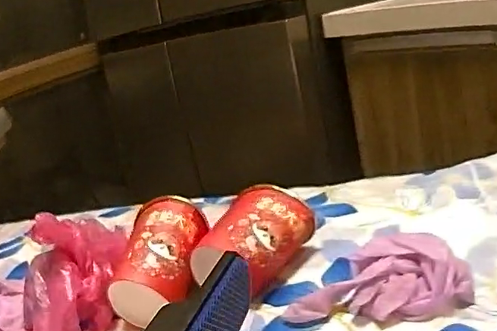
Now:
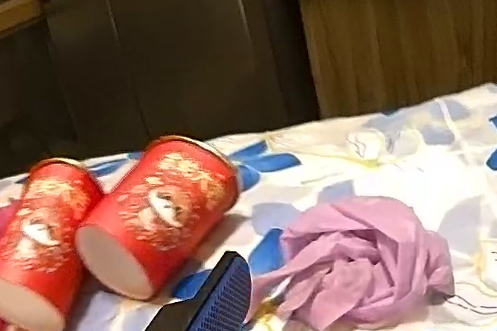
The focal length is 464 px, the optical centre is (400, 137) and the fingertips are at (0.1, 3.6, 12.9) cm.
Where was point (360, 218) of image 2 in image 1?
[408, 245]
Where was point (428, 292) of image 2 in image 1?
[455, 298]
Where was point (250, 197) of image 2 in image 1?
[320, 234]
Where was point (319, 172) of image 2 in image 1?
[372, 218]
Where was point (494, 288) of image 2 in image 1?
out of view
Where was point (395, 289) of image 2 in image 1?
[432, 293]
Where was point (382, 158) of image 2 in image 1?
[422, 208]
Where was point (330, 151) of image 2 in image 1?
[379, 202]
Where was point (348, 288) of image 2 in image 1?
[399, 292]
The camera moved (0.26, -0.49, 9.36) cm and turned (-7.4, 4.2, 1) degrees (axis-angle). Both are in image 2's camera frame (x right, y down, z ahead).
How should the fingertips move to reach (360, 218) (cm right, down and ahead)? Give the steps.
Match in image 1: (408, 245)
Lens distortion: too large to triangulate
Depth ≈ 21.4 cm
Right of the camera = (x − centre x) × depth / focal length = (360 − 400) × 21.4 / 464 = -1.8 cm
Down from the camera = (y − centre y) × depth / focal length = (218 − 137) × 21.4 / 464 = 3.7 cm
Offset = (right, down, depth) − fingertips = (-1.8, 3.7, 21.4) − (0.1, 3.6, 12.9) = (-1.9, 0.1, 8.5) cm
Would closing now pinch that exact spot? no
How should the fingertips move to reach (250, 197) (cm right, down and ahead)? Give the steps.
Match in image 1: (320, 234)
Lens distortion: too large to triangulate
Depth ≈ 29.9 cm
Right of the camera ≈ -10.1 cm
Down from the camera ≈ 4.0 cm
Offset = (right, down, depth) − fingertips = (-10.1, 4.0, 29.9) − (0.1, 3.6, 12.9) = (-10.2, 0.4, 17.0) cm
Would closing now pinch that exact spot? no
